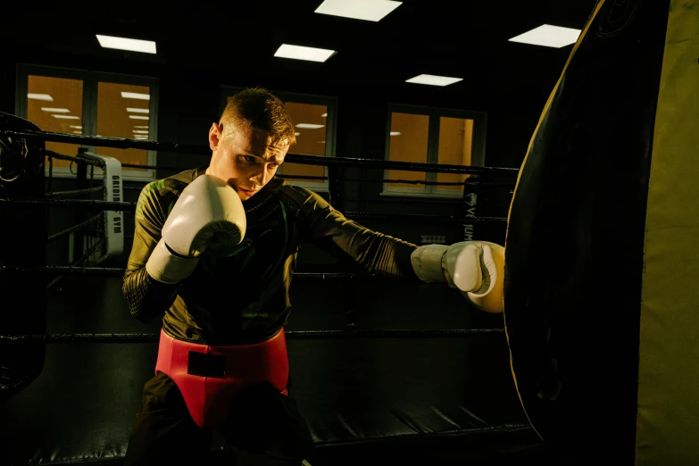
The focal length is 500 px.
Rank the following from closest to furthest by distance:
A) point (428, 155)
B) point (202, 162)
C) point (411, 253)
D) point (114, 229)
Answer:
point (411, 253) → point (114, 229) → point (202, 162) → point (428, 155)

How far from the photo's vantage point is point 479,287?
2.72 feet

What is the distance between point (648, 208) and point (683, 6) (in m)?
0.20

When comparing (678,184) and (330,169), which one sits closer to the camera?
(678,184)

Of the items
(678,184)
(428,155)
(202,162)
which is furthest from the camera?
(428,155)

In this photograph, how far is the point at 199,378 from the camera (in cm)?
108

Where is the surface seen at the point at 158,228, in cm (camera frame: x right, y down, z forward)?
(-43, -1, 111)

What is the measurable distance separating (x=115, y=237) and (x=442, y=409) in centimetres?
338

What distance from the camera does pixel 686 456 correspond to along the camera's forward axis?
47 cm

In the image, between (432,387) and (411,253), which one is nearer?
(411,253)

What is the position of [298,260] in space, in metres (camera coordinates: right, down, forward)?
(-0.67, 0.36, 6.61)

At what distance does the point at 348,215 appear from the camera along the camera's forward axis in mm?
1863

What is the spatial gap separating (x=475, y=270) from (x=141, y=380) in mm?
1860

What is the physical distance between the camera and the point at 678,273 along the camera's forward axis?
48cm

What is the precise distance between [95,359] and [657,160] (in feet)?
8.49

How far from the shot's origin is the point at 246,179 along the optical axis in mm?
1117

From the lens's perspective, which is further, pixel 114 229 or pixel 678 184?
pixel 114 229

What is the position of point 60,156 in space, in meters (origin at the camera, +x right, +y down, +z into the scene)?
(-1.86, -0.49, 3.21)

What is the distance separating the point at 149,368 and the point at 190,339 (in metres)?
1.48

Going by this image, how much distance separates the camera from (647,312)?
0.49 m

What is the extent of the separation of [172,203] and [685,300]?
1.00m

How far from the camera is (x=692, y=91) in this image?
1.57ft

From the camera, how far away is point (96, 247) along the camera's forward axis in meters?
4.80
